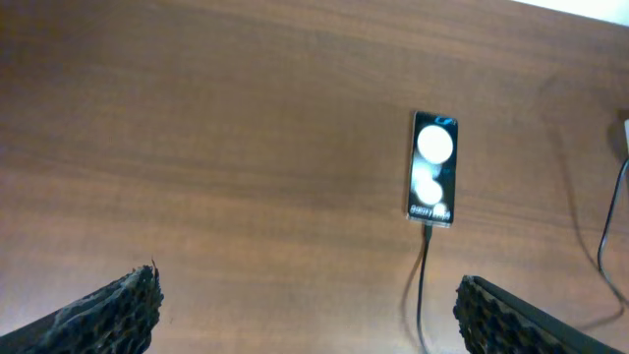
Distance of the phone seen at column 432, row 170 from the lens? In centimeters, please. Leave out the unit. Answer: 47
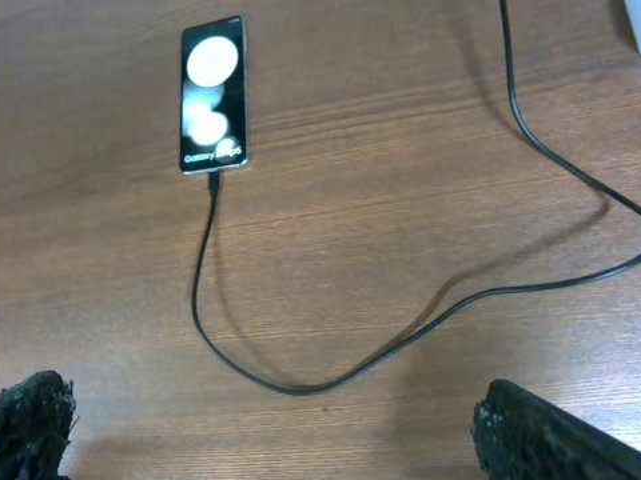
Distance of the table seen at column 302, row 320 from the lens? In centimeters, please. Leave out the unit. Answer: 37
